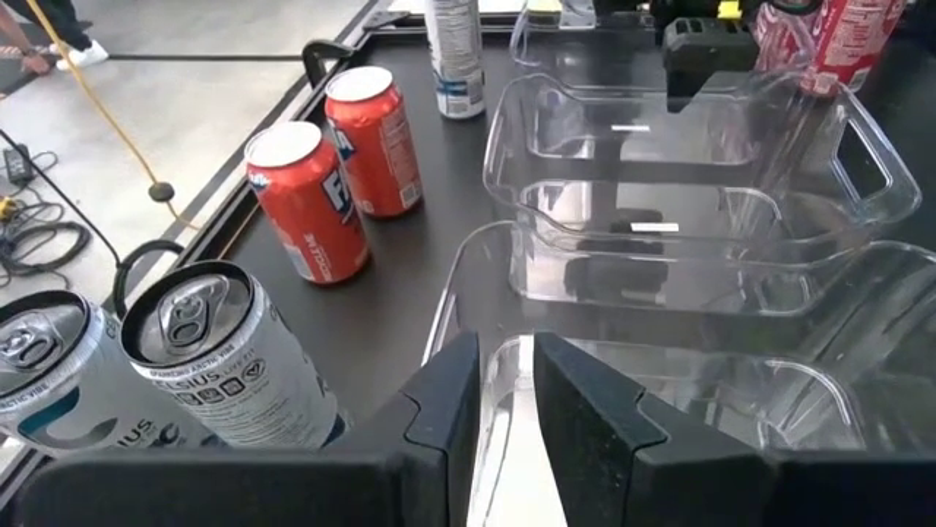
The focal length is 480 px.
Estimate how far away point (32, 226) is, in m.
2.108
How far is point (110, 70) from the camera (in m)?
3.223
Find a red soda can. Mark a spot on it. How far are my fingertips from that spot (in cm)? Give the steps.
Where the fingertips would meet: at (515, 351), depth ≈ 11.0 cm
Red soda can: at (856, 22), depth ≈ 46.1 cm
Ahead = object depth − fingertip depth = 46.1 − 11.0 = 35.1 cm
Right of the fingertips ≈ 36.7 cm
Down from the fingertips ≈ -26.0 cm
Total distance = √(ahead² + right² + down²) = √(35.1² + 36.7² + (-26.0)²) = 57.1 cm
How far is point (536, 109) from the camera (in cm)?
56.1
